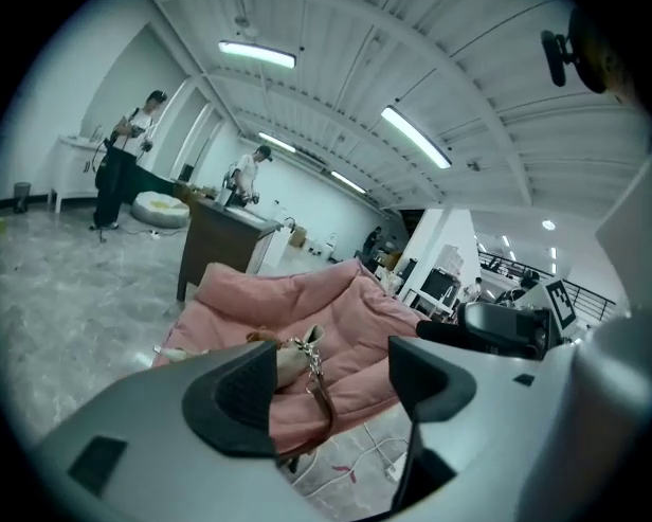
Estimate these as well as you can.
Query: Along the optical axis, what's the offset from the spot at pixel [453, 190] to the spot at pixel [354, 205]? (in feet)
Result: 7.2 feet
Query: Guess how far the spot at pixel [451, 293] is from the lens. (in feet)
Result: 8.3 feet
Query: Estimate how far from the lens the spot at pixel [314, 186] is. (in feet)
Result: 14.9 feet
